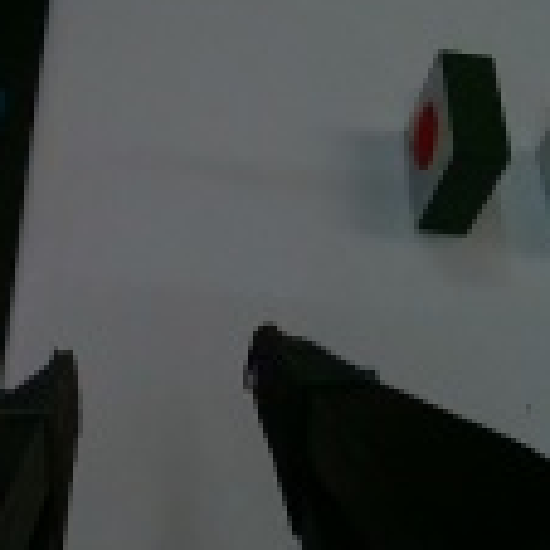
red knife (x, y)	Red knife not found.
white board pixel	x=265, y=211
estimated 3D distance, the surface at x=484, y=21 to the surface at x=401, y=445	0.268 m.
